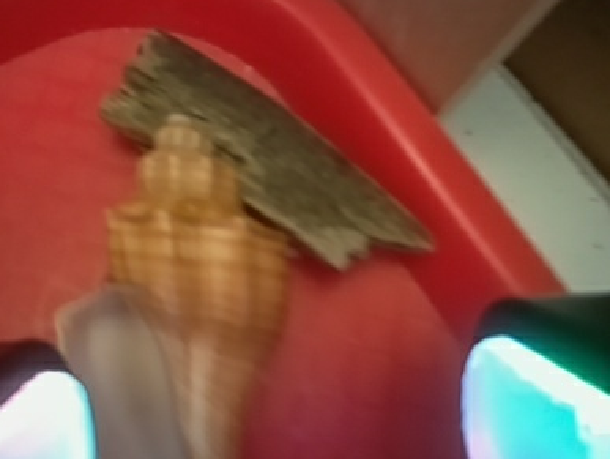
Operator: Depth reading at point x=437, y=346? Measure in cm.
Robot: Roughly 10.3 cm
Operator: Can you measure point x=385, y=188 to point x=446, y=322? Measure in cm.
Robot: Roughly 2.9 cm
Operator: Find the depth of point x=180, y=141. Measure in cm.
Robot: Roughly 7.9 cm
Operator: Compute the norm of the vector from point x=437, y=346 to point x=180, y=141. Measure in cm.
Robot: Roughly 6.2 cm
Operator: From where this photo was taken, how far away is point x=446, y=322? Measure in cm.
Robot: Roughly 10.4 cm
Operator: Distance of point x=434, y=38 from the lens? Measure in cm.
Robot: Roughly 9.1 cm
Operator: Distance between point x=402, y=52 and point x=328, y=199 please
Measure in cm.
Robot: Roughly 3.3 cm
Operator: Let me know the depth of point x=402, y=52. Measure in cm.
Robot: Roughly 9.9 cm
